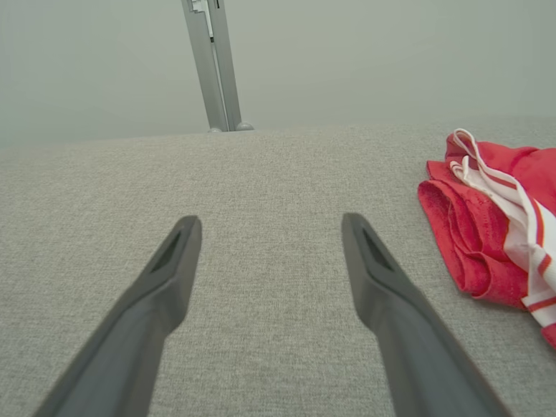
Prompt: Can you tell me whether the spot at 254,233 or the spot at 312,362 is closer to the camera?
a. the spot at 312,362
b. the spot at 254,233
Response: a.

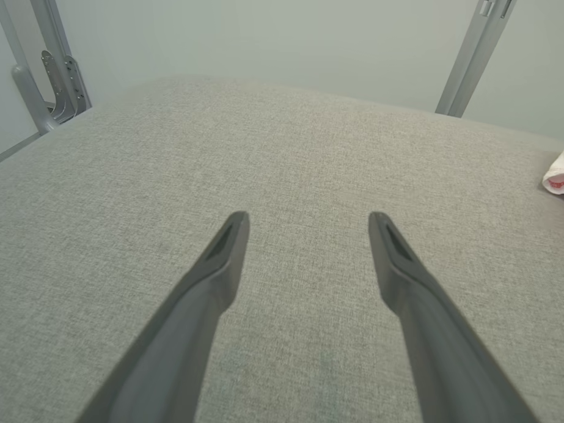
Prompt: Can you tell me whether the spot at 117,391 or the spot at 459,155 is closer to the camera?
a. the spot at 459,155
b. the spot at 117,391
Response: b.

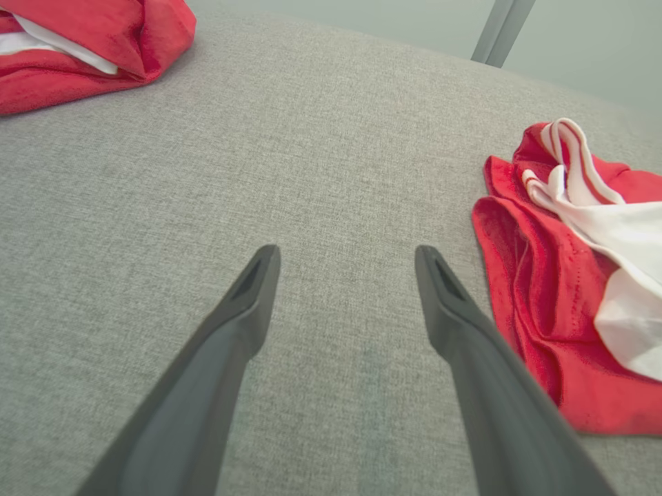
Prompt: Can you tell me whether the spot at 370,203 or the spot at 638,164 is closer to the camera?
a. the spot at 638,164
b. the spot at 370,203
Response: b.

